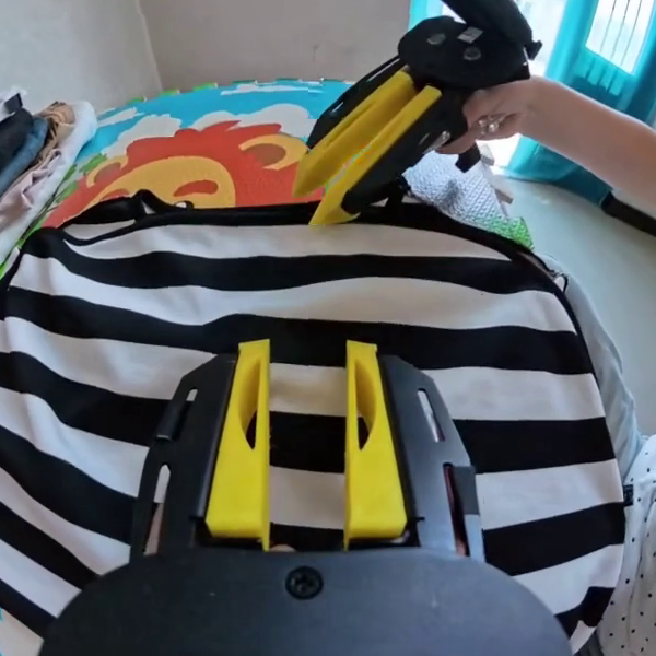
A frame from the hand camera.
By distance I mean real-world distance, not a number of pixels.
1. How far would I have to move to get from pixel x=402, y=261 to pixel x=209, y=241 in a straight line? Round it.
0.19 m
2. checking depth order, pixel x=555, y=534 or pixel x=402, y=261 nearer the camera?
pixel x=555, y=534
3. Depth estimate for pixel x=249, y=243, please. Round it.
0.29 m
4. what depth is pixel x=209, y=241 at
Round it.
0.29 m
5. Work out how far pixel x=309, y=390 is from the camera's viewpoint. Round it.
0.21 m
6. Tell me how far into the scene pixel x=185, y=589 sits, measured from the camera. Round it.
0.04 m
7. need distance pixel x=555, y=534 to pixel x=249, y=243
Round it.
0.37 m
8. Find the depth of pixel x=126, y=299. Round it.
0.25 m
